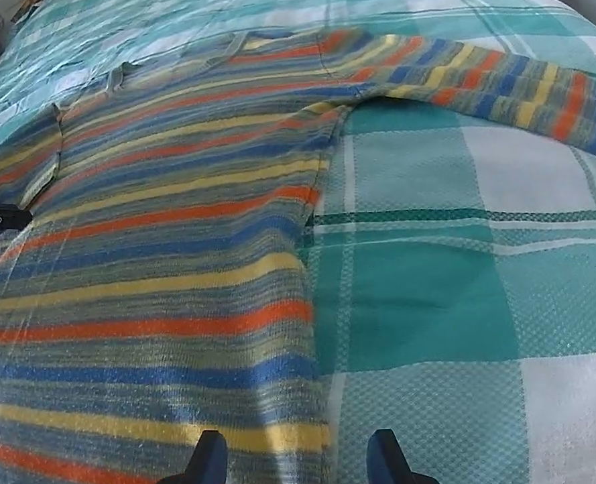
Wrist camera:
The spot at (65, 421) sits 0.16 m from the camera.
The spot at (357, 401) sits 0.15 m from the camera.
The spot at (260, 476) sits 0.13 m from the camera.
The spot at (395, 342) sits 0.16 m from the camera.
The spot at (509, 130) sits 0.25 m from the camera.
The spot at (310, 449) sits 0.13 m from the camera.
